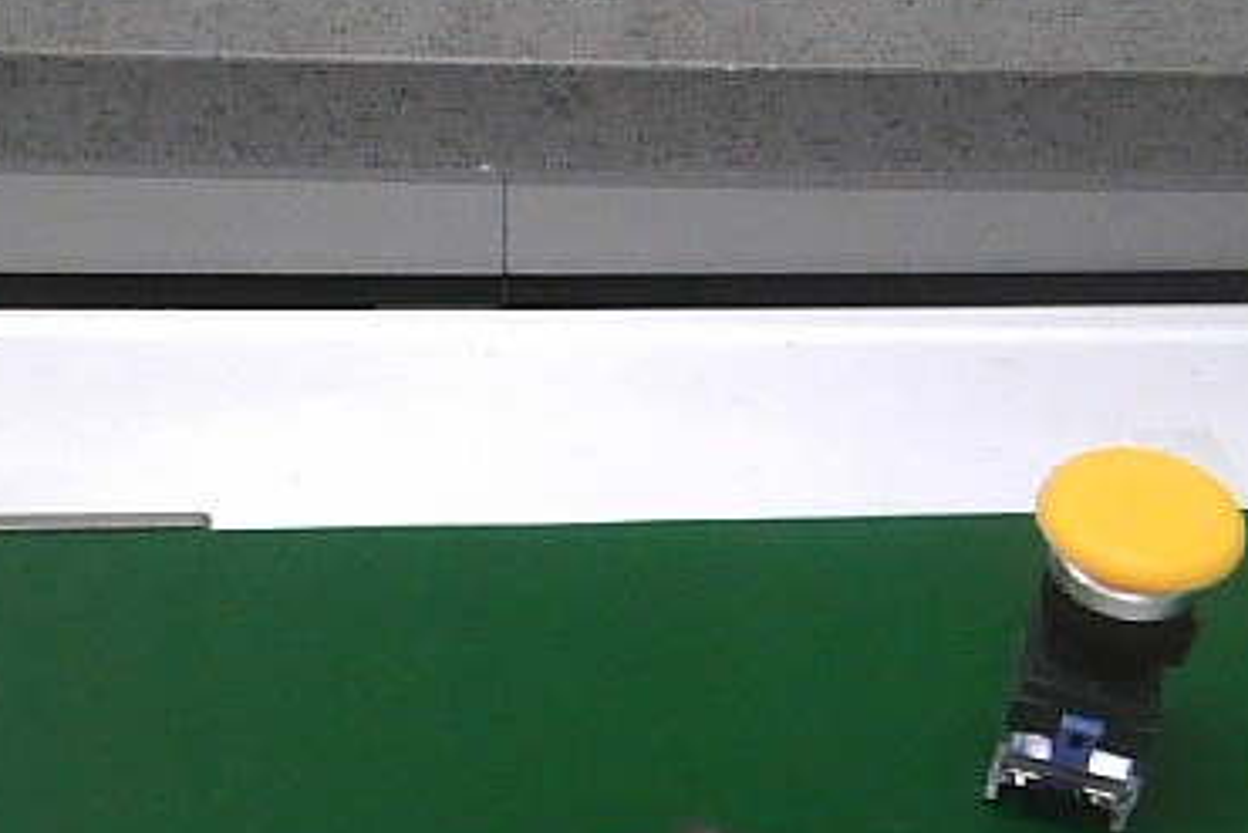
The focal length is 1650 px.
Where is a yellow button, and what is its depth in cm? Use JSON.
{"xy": [1135, 517], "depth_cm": 31.5}
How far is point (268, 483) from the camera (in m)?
0.520
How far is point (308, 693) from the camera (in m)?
0.367
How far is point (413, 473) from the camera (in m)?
0.527
